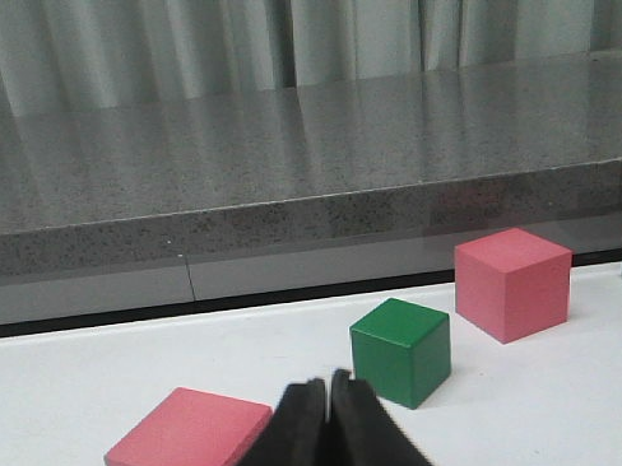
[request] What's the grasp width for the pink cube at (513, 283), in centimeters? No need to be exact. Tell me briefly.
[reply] The real width of the pink cube at (513, 283) is roughly 8 cm.
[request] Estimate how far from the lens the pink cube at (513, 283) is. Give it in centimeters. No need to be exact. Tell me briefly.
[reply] From where the picture was taken, the pink cube at (513, 283) is about 44 cm away.
